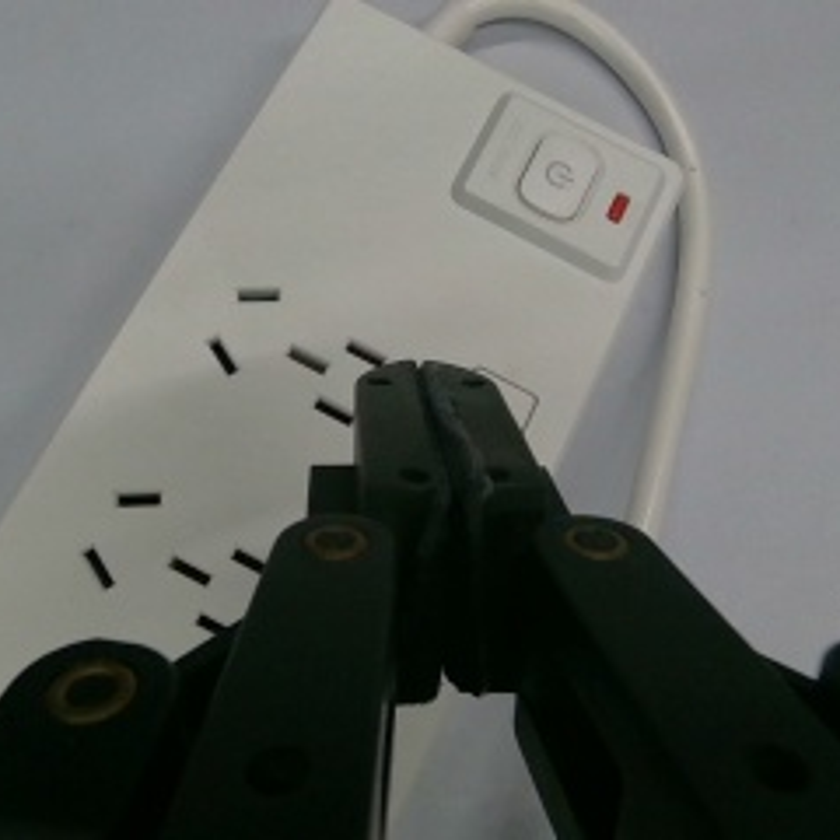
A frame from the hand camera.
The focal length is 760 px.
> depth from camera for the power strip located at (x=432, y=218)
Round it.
Measured from the camera, the power strip located at (x=432, y=218) is 15 cm away.
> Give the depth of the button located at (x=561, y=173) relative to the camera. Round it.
The estimated depth of the button located at (x=561, y=173) from the camera is 15 cm.
